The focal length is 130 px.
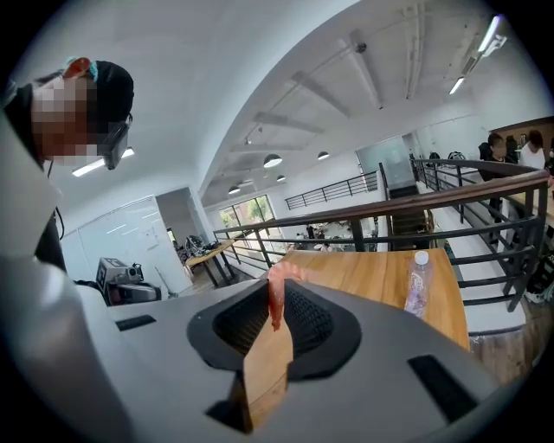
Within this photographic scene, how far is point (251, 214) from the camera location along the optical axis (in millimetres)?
6498

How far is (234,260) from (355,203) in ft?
15.719

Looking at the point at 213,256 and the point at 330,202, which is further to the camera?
the point at 330,202

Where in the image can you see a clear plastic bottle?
[418, 284]

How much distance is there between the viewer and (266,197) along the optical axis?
7017mm

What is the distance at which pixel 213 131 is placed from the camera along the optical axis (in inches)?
51.44

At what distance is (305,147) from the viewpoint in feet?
17.481

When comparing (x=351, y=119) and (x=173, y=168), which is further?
(x=351, y=119)

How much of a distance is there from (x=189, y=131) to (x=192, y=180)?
3.354ft

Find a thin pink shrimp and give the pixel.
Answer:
(275, 298)

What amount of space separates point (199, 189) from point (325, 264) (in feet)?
9.153

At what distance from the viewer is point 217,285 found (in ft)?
6.412

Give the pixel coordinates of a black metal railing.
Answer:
(485, 187)

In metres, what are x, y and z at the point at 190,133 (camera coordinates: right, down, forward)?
(-1.659, -1.608, 1.957)

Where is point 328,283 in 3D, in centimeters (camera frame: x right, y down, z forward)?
(22.2, 28.8, 52.3)

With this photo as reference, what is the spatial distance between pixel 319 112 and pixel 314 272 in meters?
4.368

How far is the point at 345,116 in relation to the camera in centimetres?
358.3

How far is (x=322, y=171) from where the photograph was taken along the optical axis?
5.479m

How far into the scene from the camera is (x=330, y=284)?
513 millimetres

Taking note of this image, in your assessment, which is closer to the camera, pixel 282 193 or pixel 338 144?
pixel 338 144
